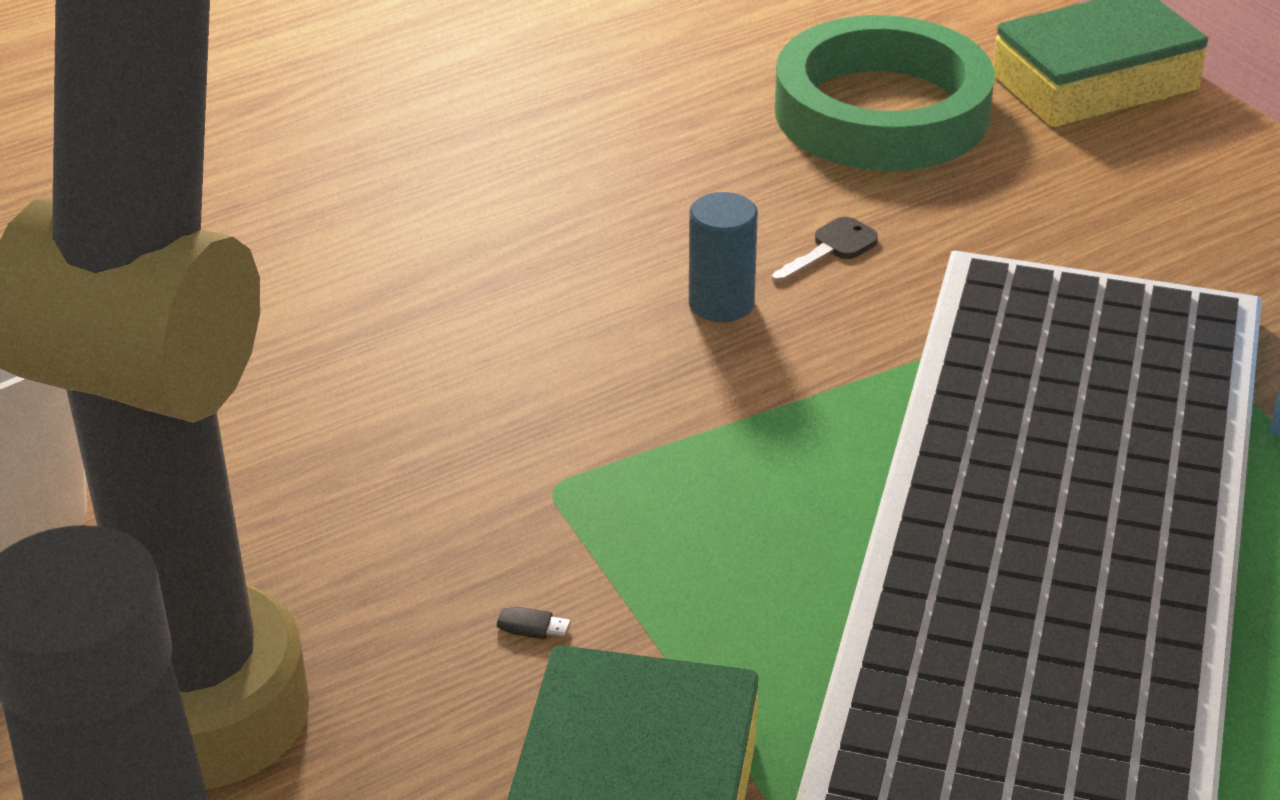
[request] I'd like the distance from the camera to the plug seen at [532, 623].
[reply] Roughly 75.9 centimeters.
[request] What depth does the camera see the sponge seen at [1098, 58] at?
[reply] The sponge seen at [1098, 58] sits about 101.1 centimeters away.
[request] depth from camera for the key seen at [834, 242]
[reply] I'd say 94.2 centimeters.
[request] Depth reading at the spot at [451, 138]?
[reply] About 101.6 centimeters from the camera.
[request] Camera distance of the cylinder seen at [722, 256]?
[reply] It's 88.0 centimeters away.
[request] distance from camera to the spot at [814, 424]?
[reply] 85.1 centimeters from the camera.
